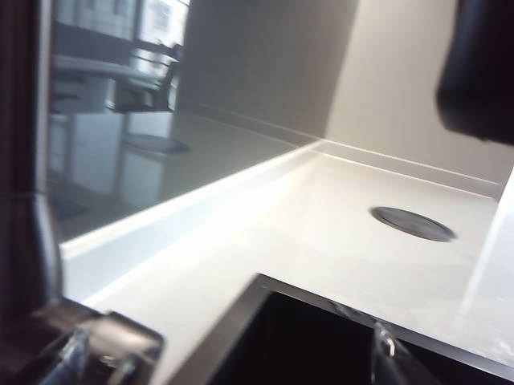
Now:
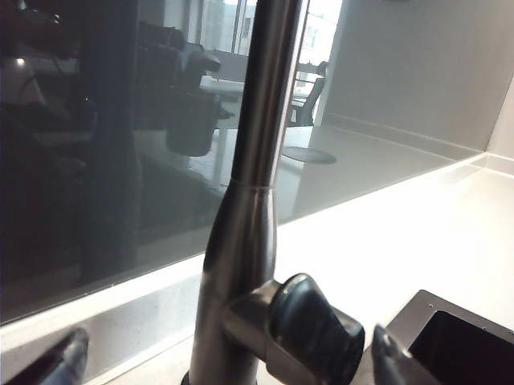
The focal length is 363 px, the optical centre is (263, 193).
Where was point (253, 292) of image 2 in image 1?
[33, 315]
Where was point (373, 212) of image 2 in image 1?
[219, 200]
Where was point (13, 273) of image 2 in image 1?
out of view
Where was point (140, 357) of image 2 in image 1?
out of view
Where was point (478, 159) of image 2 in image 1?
[317, 145]
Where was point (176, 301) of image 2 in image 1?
out of view
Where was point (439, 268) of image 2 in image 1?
[277, 249]
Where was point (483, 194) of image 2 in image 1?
[321, 176]
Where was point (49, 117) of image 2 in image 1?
out of view
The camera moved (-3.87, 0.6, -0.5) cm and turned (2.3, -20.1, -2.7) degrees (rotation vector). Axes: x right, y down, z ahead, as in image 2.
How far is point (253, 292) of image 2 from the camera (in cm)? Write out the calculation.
Same point in image 1: (33, 315)
Lens distortion: small
Corrected for the turn = (33, 315) rotated by (-2.3, 20.1, 2.7) degrees = (178, 306)
Shift in x = 178 - 253 = -75 px
Pixels from centre = 178 - 263 = -85 px
Depth = (focal length × move right - pixels from centre × move ahead) / shift = (363 × (-3.87) - (-85) × (-0.5)) / (-75) = (-1404.81 - 42.5) / (-75) = -1447.31 / (-75) = 19.3 cm
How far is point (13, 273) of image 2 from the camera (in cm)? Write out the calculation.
Same point in image 1: out of view, so can't triangulate
Estimated depth ≈ 19.0 cm
